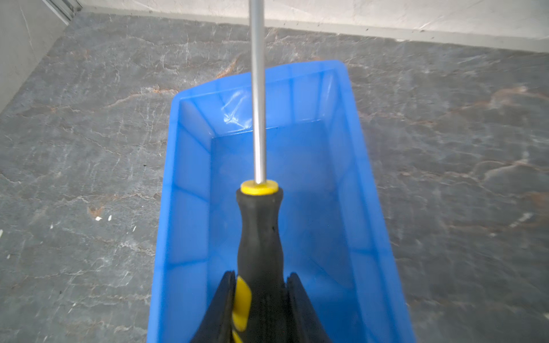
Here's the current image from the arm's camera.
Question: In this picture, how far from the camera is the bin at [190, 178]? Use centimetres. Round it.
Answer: 15

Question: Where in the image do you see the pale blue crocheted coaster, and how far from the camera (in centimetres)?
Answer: Not in the image.

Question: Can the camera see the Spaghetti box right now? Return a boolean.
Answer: False

